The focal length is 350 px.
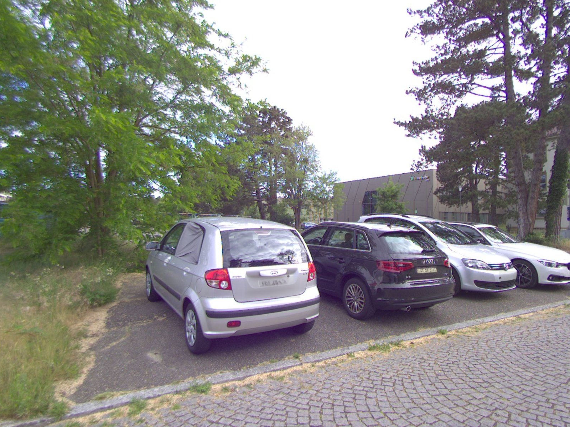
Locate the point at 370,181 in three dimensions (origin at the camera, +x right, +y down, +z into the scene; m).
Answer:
(17.36, -6.21, 71.03)

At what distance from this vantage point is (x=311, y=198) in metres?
49.6

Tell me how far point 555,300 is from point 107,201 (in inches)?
378

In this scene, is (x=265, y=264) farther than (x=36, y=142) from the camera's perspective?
No

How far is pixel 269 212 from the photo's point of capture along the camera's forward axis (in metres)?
49.4

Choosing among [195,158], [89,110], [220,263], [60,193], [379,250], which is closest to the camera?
[220,263]

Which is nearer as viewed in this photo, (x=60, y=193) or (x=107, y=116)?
(x=107, y=116)

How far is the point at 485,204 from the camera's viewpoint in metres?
40.4

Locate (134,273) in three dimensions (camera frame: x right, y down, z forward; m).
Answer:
(-3.54, 1.36, 8.29)

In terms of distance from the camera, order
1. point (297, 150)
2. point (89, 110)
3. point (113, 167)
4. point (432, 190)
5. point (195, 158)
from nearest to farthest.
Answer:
point (89, 110) < point (113, 167) < point (195, 158) < point (297, 150) < point (432, 190)

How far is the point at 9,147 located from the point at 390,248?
7.61 m

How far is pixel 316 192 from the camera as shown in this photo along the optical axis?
153 feet

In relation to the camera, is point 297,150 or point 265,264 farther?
point 297,150

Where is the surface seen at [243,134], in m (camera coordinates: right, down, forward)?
(-1.22, -2.24, 10.38)

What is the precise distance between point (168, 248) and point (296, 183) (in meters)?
45.0

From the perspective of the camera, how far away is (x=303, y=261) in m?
4.30

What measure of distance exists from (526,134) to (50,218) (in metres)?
17.5

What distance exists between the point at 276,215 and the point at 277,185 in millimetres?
3991

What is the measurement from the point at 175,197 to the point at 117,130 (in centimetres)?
168

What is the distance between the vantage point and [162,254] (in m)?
5.58

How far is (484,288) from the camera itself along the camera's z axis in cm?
676

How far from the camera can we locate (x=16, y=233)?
579 cm

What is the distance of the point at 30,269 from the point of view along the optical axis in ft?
23.5
